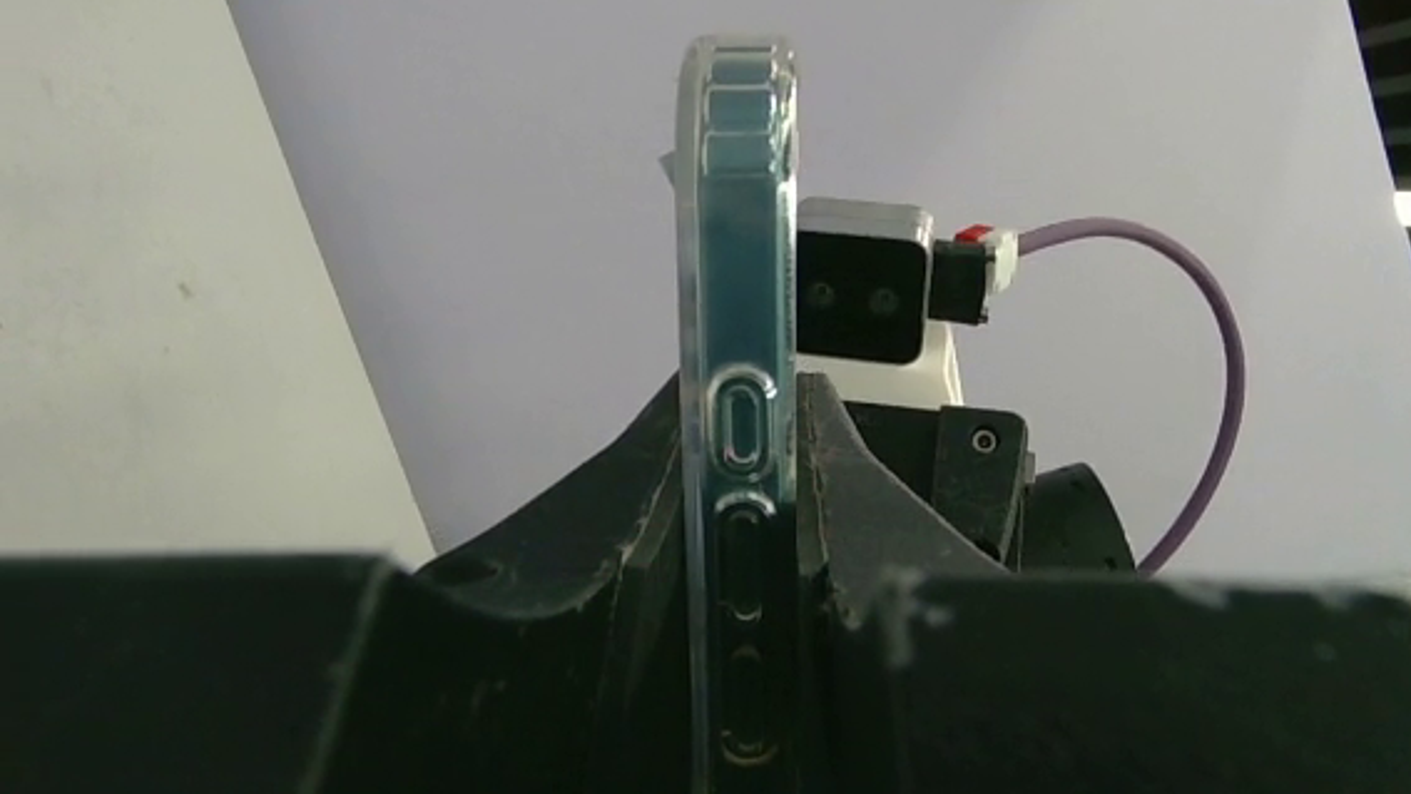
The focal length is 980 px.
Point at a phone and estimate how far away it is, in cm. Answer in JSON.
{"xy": [737, 83], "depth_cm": 9.3}
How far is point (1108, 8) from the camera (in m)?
0.86
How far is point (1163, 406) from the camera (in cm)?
89.1
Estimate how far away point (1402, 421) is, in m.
0.90
